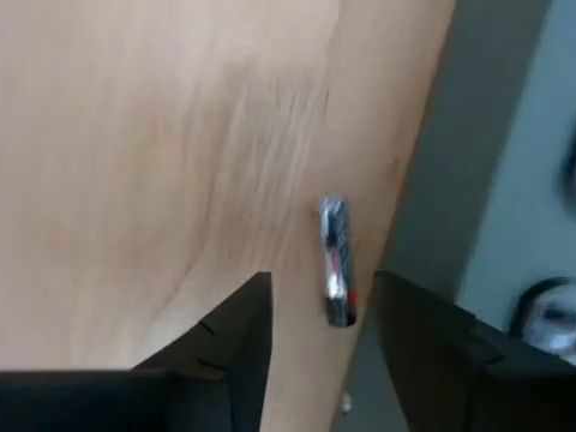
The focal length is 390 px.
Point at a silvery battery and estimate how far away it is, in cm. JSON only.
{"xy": [337, 263], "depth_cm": 12.6}
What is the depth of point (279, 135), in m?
0.116
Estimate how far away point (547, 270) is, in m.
0.099
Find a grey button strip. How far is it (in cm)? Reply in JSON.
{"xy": [497, 180], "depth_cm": 9.1}
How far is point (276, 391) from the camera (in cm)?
13.3
